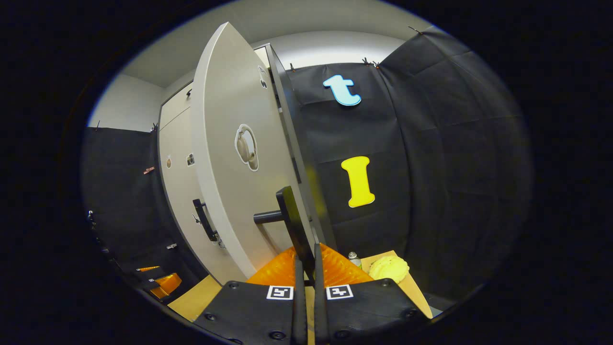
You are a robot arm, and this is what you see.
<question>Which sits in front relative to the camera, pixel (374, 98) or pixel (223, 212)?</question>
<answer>Pixel (223, 212)</answer>
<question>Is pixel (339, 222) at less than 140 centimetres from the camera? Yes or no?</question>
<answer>Yes</answer>
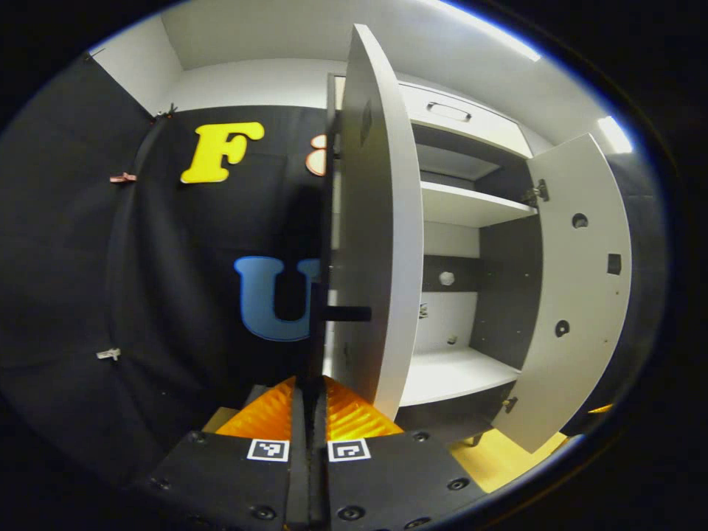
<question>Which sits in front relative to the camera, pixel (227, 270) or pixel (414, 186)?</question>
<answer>Pixel (414, 186)</answer>
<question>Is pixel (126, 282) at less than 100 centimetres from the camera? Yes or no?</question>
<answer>Yes</answer>
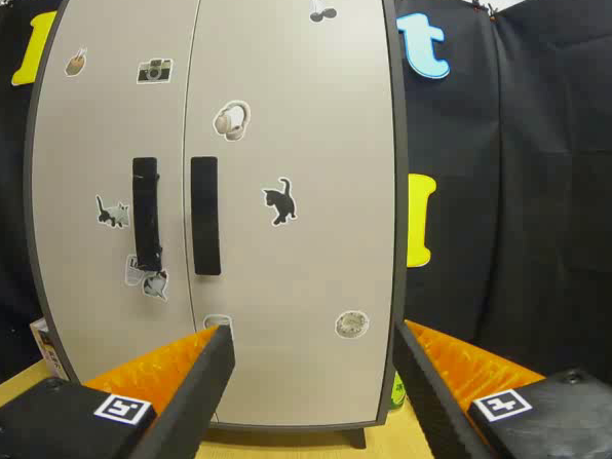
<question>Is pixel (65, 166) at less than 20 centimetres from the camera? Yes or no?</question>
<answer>No</answer>
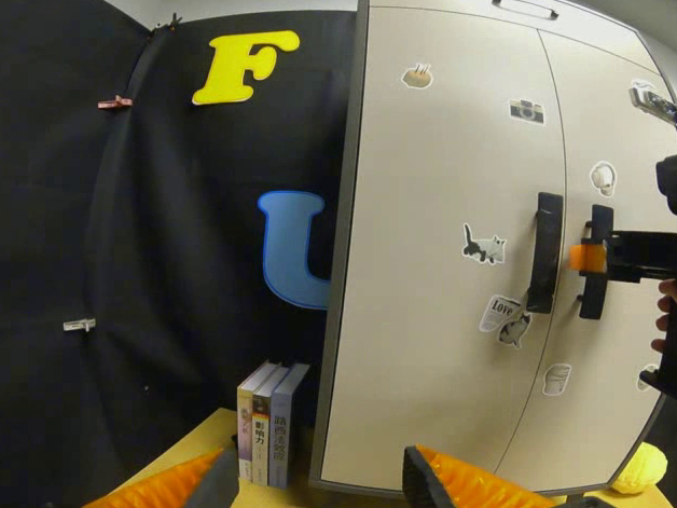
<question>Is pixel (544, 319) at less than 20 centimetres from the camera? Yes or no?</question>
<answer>No</answer>
